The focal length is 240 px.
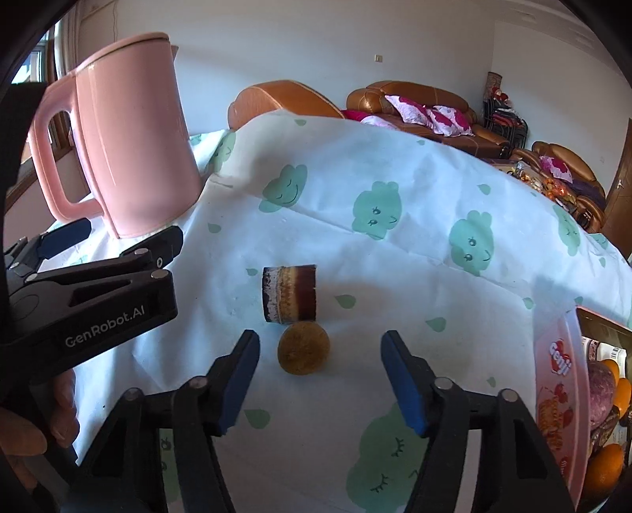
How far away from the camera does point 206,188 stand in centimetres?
23.8

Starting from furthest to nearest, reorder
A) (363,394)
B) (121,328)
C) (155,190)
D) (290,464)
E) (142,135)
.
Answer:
(155,190) → (142,135) → (363,394) → (290,464) → (121,328)

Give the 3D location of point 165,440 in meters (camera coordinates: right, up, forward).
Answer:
(-0.084, -0.092, 0.088)

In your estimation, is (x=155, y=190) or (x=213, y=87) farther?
(x=213, y=87)

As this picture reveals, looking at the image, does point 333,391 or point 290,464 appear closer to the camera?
point 290,464

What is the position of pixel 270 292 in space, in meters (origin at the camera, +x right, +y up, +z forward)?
(-0.025, -0.011, 0.127)

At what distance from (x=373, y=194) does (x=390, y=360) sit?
16.0 centimetres

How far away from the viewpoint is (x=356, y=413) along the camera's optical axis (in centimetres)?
10.9

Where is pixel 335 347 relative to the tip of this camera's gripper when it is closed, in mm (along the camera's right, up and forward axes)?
(9, -7, 6)

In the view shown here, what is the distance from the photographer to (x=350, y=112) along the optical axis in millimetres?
1140

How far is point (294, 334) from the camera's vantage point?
4.67 inches

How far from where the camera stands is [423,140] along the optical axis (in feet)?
0.68

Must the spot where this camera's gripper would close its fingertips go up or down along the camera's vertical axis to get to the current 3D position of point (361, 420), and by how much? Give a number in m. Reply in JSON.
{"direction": "down", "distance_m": 0.039}

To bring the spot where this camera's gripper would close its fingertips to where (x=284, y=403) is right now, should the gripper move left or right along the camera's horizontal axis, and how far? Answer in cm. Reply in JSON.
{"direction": "left", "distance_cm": 1.9}

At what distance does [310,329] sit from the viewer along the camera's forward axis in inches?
4.72

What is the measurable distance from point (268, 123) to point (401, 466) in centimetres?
33.0

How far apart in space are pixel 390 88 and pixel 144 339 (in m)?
2.73

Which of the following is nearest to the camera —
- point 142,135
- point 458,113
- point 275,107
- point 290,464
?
point 290,464

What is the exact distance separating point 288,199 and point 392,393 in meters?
0.20

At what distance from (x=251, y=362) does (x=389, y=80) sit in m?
2.91

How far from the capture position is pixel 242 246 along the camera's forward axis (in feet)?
0.62

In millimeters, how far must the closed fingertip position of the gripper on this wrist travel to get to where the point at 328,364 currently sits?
16

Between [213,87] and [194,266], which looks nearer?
[194,266]

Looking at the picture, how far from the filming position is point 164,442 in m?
0.09

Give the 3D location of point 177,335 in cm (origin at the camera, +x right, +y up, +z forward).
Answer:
(-9.1, -4.1, 13.4)

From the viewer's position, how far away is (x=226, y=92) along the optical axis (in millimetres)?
1545

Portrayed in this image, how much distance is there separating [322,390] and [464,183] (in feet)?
0.68
